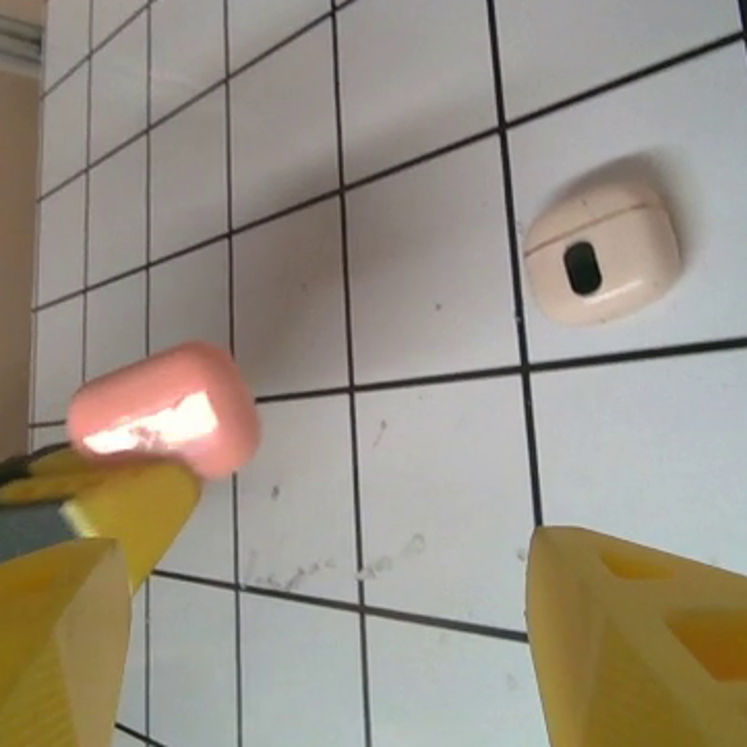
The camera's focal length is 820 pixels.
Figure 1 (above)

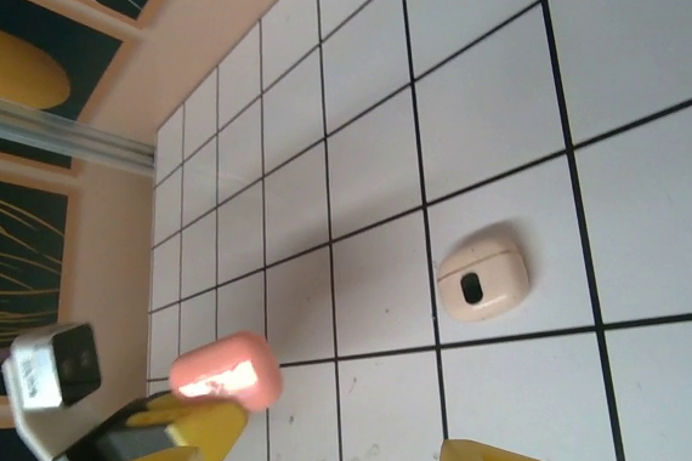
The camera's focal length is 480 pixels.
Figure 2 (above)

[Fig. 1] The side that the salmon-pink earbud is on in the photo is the left.
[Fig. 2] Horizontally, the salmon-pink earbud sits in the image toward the left.
